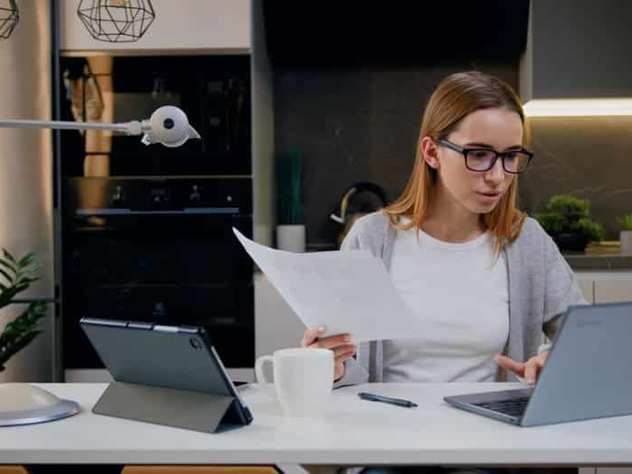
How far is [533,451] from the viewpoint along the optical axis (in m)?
1.14

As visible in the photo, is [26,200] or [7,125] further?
[26,200]

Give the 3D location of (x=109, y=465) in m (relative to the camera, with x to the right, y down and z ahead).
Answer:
(-0.29, 0.32, 1.28)

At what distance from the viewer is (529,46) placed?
344 centimetres

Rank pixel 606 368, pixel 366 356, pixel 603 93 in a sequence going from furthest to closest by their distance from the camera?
pixel 603 93 → pixel 366 356 → pixel 606 368

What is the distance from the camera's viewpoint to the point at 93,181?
3.43 meters

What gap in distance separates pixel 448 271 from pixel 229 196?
1535mm

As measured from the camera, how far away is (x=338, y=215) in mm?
3840

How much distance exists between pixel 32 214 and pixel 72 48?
2.06 ft

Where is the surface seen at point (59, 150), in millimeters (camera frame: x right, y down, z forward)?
(-941, -318, 3416)

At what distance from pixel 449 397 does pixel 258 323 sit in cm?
191

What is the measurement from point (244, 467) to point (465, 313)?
86cm

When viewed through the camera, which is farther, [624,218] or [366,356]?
[624,218]

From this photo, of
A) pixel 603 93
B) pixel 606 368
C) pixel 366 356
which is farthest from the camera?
pixel 603 93

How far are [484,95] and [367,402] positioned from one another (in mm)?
743

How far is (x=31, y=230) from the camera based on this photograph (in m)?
3.36

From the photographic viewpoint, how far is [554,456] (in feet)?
3.74

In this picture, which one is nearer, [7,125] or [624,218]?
[7,125]

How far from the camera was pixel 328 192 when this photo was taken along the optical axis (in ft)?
12.7

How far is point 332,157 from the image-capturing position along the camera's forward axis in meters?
3.88

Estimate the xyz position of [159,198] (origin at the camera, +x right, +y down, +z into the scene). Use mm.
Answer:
(-578, -143, 3421)

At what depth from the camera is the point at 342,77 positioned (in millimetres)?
3872

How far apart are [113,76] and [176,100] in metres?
0.25
